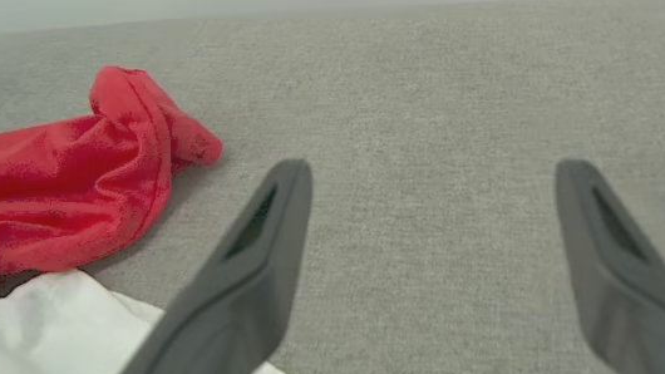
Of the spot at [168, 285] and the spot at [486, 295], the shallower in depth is the spot at [486, 295].
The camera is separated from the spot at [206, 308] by 8.0 cm.
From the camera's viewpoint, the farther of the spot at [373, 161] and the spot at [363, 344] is the spot at [373, 161].
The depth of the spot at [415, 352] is 21.7 cm.
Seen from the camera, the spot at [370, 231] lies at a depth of 26.1 cm.
